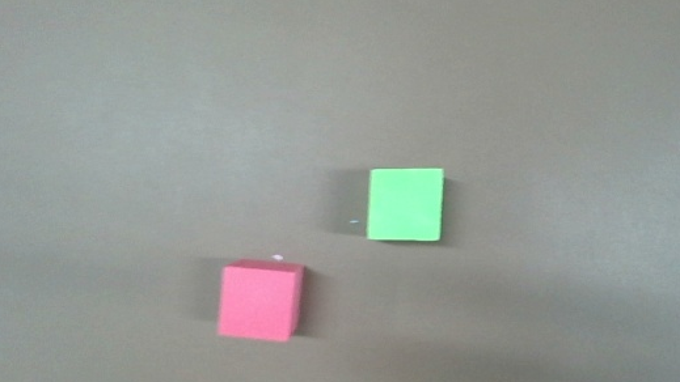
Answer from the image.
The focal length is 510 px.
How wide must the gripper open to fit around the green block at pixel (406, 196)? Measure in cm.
6.0
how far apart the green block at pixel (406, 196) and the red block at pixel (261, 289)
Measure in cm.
14.6
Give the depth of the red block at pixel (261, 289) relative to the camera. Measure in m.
0.431
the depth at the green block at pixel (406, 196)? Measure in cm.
42.4
